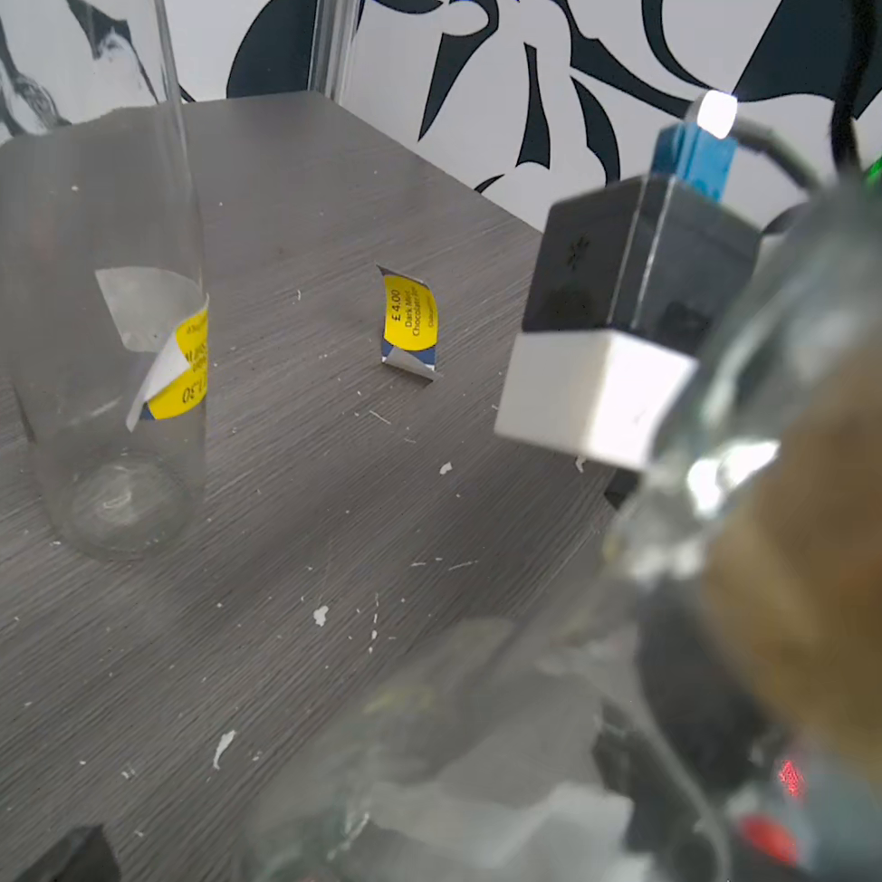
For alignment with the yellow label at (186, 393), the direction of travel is left.
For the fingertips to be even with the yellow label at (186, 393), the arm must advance 0.179 meters.
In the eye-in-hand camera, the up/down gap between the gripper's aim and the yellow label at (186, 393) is 0.020 meters up.
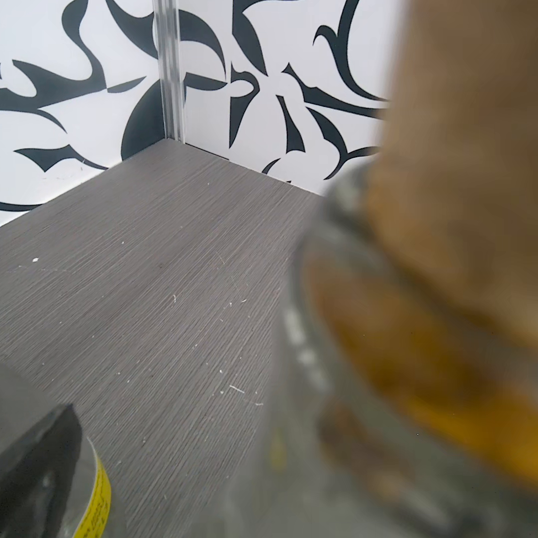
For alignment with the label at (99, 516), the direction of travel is left.
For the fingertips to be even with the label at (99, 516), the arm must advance 0.036 meters.
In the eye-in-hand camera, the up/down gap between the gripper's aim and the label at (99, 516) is 0.124 meters down.
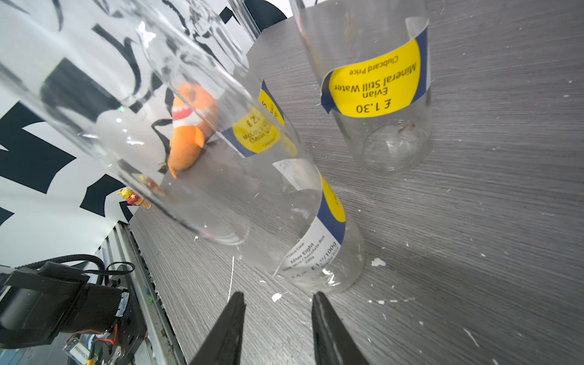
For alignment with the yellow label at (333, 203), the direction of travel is right.
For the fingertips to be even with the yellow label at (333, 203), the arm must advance 0.046 meters.
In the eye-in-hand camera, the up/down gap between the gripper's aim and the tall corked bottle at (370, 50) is 0.099 meters up.
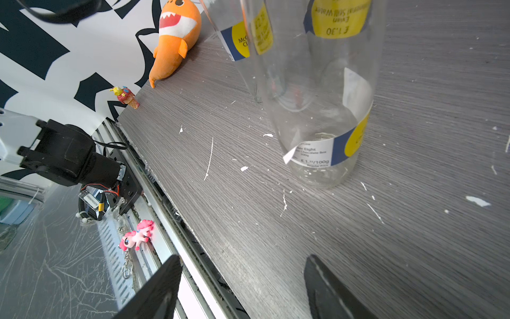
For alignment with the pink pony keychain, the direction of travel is left.
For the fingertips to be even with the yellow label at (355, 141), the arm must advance 0.061 meters.
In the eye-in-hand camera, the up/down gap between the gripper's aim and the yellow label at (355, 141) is 0.042 meters up.
